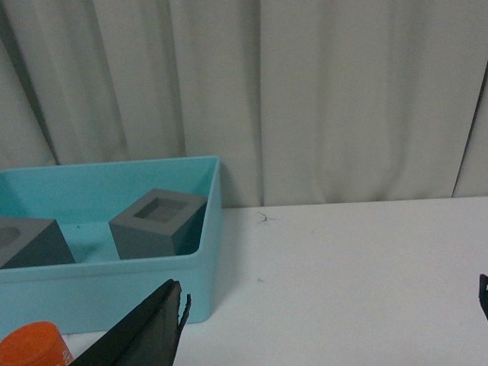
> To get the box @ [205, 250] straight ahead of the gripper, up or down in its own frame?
Down
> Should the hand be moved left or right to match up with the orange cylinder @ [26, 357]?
Left
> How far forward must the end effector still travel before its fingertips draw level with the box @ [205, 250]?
~23.3 centimetres
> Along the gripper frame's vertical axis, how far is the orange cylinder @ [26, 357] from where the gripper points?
Down: 18.2 centimetres
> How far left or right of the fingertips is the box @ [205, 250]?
Left: 9.4 centimetres
